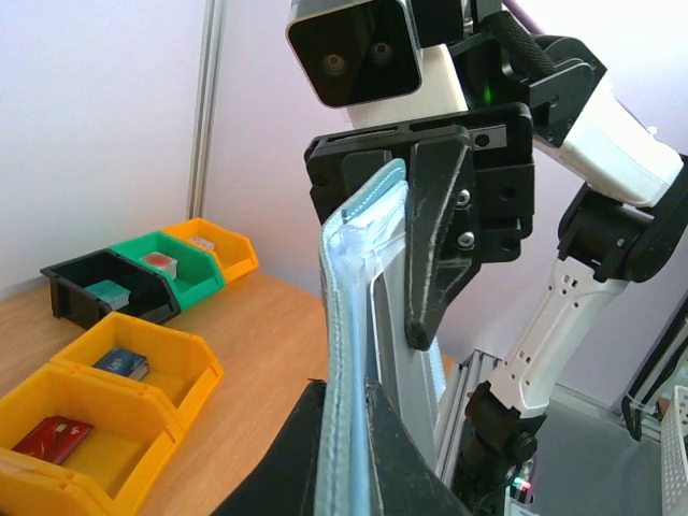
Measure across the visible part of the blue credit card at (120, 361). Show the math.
Physical span: about 5.3 cm
Endpoints: (103, 356), (140, 367)
Span in the image = sqrt((140 - 103)^2 + (367 - 356)^2) = 39 px
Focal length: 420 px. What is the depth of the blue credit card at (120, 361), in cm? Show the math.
Distance = focal length * physical span / span in the image = 420 * 5.3 / 39 = 57.1 cm
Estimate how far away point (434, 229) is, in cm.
14.4
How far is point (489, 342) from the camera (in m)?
0.858
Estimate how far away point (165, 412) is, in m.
0.488
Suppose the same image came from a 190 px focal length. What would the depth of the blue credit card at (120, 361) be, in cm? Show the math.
Distance = focal length * physical span / span in the image = 190 * 5.3 / 39 = 25.8 cm
